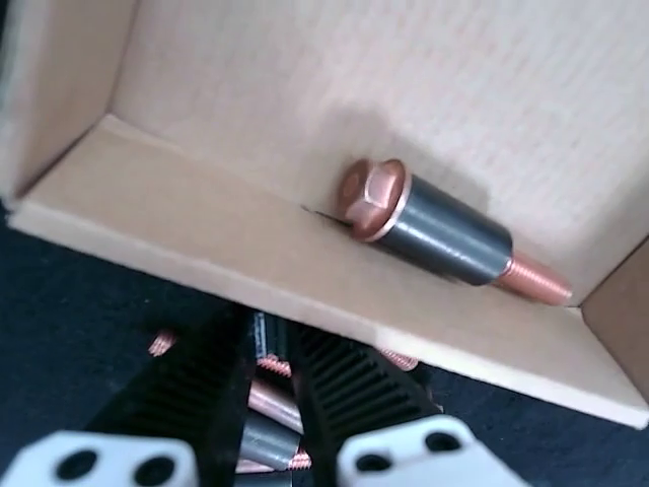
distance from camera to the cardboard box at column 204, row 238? It's roughly 0.090 metres from the lens.
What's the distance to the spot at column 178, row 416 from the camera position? Approximately 0.083 metres.
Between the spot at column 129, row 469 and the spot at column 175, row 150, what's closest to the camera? The spot at column 129, row 469 is the nearer one.
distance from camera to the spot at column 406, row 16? I'd estimate 0.102 metres.
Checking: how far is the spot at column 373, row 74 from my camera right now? Depth: 0.108 metres.
